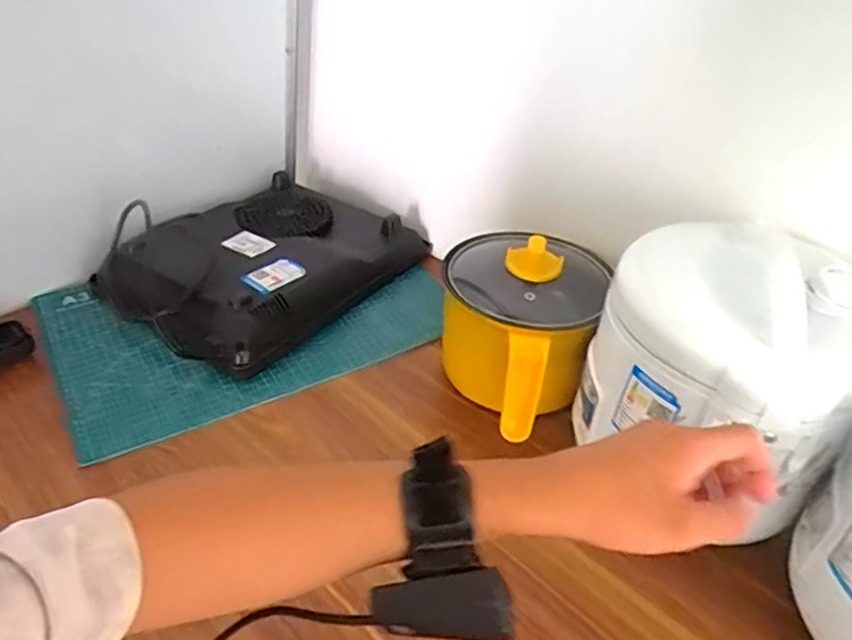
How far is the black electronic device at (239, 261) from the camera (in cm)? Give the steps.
Opposite edges: (103, 259), (425, 259)
Real size ≈ 41.6 cm
Size in pixels = 425 - 103 = 322 px
Focal length ≈ 640 px
Depth = focal length × real size / size in pixels = 640 × 41.6 / 322 = 82.7 cm
